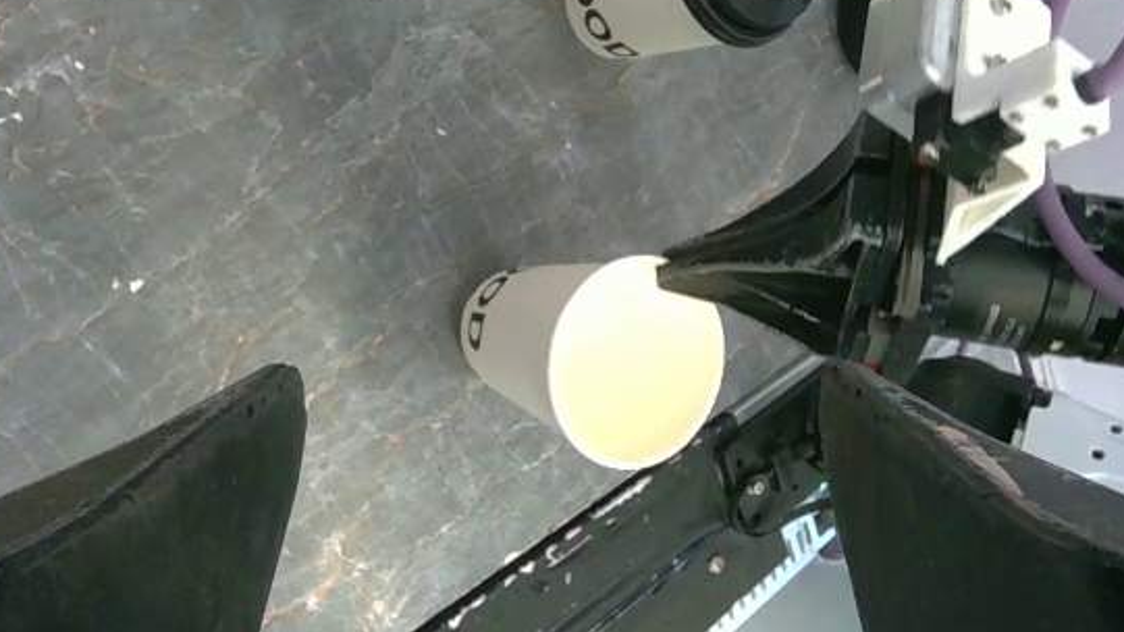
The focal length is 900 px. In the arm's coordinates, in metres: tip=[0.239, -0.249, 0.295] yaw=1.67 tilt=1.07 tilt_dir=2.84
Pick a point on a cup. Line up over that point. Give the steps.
Cup: pixel (595, 346)
Spot straight below the gripper: (174, 346)
Offset right in the picture: about 0.151 m
Offset up in the picture: about 0.000 m
Picture right, in the arm's axes = (cos(yaw), sin(yaw)) = (cos(1.67), sin(1.67)) = (-0.099, 0.995)
Picture up, in the arm's axes = (-sin(yaw), cos(yaw)) = (-0.995, -0.099)
Move = offset right * picture right + offset up * picture up = 0.151 * (-0.099, 0.995) + 0.000 * (-0.995, -0.099) = (-0.015, 0.150) m
Goal = tip + move = (0.239, -0.249) + (-0.015, 0.150) = (0.224, -0.099) m
Length of the move = sqrt((-0.015)^2 + 0.150^2) = 0.151 m
Lined up to begin with (within 0.02 m)? 0.151 >= 0.02, so no
